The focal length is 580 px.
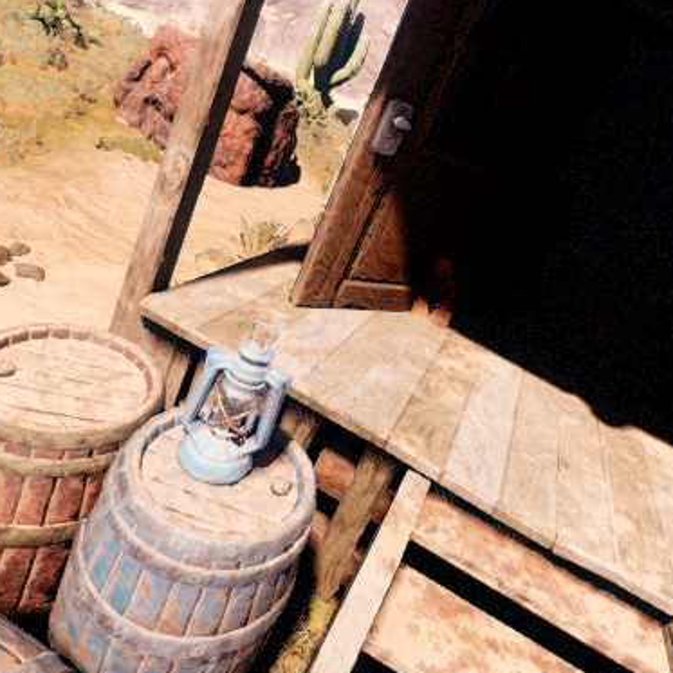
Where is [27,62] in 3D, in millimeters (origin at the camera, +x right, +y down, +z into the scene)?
(-3858, -3506, 7433)

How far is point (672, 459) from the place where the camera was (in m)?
3.21

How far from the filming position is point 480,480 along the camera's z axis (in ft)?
7.98

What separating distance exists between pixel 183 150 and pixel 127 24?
1072cm

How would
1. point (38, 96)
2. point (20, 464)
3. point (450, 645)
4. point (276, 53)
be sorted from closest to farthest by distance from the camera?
point (20, 464)
point (450, 645)
point (38, 96)
point (276, 53)

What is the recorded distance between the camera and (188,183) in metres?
2.58

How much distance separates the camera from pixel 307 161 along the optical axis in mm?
9751

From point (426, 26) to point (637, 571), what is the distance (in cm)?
248

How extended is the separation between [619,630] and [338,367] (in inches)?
59.8

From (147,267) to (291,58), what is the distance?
3193cm

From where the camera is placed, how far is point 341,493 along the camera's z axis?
8.98ft

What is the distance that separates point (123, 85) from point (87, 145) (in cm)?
138

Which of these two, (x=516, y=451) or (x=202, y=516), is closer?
(x=202, y=516)

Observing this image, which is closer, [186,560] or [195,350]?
[186,560]

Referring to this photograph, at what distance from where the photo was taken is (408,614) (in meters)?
2.20

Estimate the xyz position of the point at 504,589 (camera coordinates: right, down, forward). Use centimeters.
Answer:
(64, 92, 224)

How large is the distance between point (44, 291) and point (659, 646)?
3.90 meters

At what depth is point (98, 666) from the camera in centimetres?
190

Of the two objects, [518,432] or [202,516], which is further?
[518,432]

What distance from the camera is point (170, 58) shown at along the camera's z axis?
7153 mm

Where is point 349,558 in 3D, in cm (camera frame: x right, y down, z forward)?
(8, 98, 280)

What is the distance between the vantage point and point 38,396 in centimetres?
201

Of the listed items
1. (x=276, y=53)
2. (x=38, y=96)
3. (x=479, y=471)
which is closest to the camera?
(x=479, y=471)
